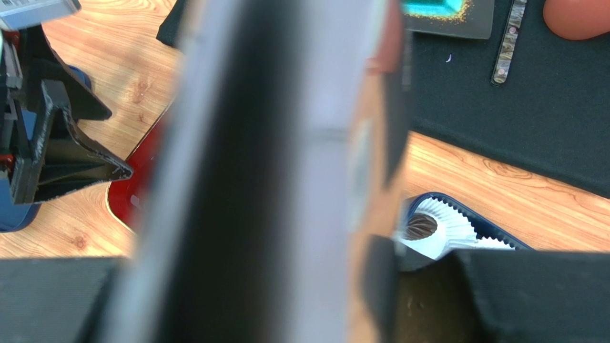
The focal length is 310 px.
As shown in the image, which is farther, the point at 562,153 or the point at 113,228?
the point at 113,228

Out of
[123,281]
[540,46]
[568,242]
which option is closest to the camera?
[123,281]

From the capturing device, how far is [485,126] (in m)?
0.289

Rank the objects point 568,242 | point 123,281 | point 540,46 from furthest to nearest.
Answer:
point 540,46 → point 568,242 → point 123,281

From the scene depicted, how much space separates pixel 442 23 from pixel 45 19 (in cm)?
31.5

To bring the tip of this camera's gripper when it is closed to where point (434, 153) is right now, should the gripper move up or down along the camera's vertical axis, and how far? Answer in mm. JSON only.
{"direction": "up", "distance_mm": 34}

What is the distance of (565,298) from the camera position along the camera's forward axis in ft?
0.101

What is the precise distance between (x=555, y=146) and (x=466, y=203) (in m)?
0.095

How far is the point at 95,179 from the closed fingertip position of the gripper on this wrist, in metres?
0.206

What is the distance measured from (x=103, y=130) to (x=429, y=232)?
0.345 metres

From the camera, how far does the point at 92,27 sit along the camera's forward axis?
0.351 m

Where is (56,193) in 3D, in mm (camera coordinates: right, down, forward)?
(-190, 18, 237)

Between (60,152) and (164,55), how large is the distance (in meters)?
0.168

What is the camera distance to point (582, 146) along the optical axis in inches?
10.93

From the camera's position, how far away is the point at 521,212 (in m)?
0.285

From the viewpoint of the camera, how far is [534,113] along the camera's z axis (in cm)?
28.9

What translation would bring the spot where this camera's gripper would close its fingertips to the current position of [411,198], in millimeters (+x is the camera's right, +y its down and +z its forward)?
(105, 10, 141)

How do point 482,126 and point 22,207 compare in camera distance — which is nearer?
point 482,126

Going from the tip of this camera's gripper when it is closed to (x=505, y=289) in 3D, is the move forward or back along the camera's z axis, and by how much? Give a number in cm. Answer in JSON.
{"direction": "back", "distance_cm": 11.8}

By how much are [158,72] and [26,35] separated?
12.0cm

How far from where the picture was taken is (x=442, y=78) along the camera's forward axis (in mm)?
302

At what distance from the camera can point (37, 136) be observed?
0.198 meters

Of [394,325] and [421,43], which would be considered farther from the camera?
[421,43]

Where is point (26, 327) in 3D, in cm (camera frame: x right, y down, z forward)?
(-2.7, 1.5, 3.0)

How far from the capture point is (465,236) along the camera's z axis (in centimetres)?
26.3

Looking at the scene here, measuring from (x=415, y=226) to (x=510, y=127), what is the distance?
133mm

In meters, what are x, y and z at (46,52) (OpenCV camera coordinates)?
(-0.204, -0.095, 0.244)
